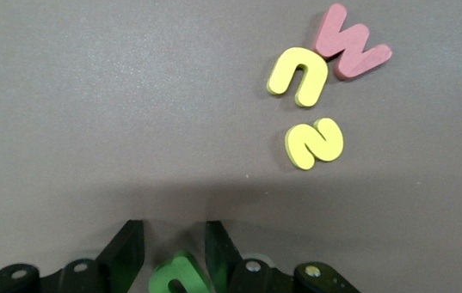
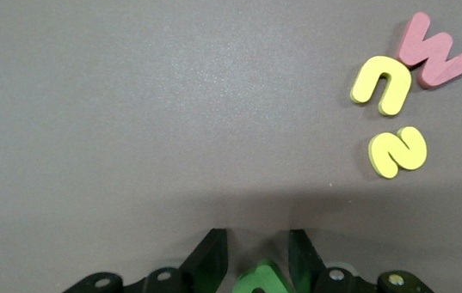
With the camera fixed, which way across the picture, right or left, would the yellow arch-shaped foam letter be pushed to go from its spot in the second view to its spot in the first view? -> left
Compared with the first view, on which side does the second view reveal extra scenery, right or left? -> left
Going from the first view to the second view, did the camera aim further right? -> no
